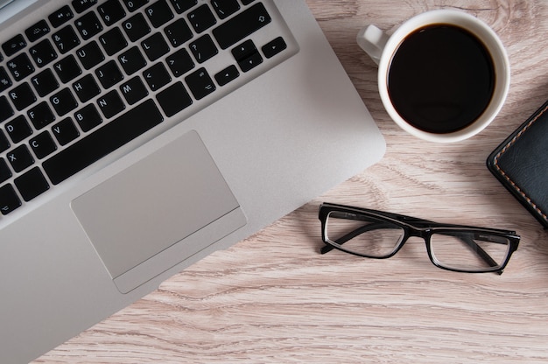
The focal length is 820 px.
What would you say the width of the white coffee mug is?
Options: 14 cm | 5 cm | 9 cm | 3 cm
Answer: 9 cm
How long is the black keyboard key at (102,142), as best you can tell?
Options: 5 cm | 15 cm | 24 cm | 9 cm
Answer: 9 cm
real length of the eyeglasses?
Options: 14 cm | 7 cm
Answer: 14 cm
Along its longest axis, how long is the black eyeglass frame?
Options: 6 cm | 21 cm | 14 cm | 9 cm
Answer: 14 cm
